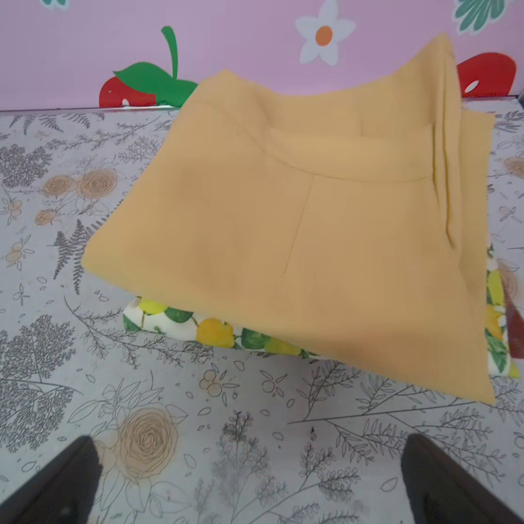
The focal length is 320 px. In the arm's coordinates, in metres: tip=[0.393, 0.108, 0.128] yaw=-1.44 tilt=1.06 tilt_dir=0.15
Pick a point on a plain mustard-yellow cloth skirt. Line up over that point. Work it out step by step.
Plain mustard-yellow cloth skirt: pixel (293, 220)
Where the gripper would land: (254, 480)
Error right in the image ≈ 0.029 m
Error up in the image ≈ 0.131 m
Image right, in the arm's axes = (cos(yaw), sin(yaw)) = (cos(-1.44), sin(-1.44)) = (0.130, -0.991)
Image up, in the arm's axes = (-sin(yaw), cos(yaw)) = (0.991, 0.130)
Move = error right · image right + error up · image up = 0.029 · (0.130, -0.991) + 0.131 · (0.991, 0.130) = (0.134, -0.012) m
Goal = tip + move = (0.393, 0.108) + (0.134, -0.012) = (0.527, 0.096) m
Length of the move = √(0.134² + (-0.012)²) = 0.135 m
Lined up before moving (within 0.02 m)? 0.135 ≥ 0.02, so no
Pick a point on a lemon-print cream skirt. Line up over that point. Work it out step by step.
Lemon-print cream skirt: pixel (220, 334)
Where the gripper would land: (254, 480)
Error right in the image ≈ -0.017 m
Error up in the image ≈ 0.067 m
Image right, in the arm's axes = (cos(yaw), sin(yaw)) = (cos(-1.44), sin(-1.44)) = (0.130, -0.991)
Image up, in the arm's axes = (-sin(yaw), cos(yaw)) = (0.991, 0.130)
Move = error right · image right + error up · image up = -0.017 · (0.130, -0.991) + 0.067 · (0.991, 0.130) = (0.064, 0.026) m
Goal = tip + move = (0.393, 0.108) + (0.064, 0.026) = (0.457, 0.134) m
Length of the move = √(0.064² + 0.026²) = 0.069 m
Lined up before moving (within 0.02 m)? 0.069 ≥ 0.02, so no
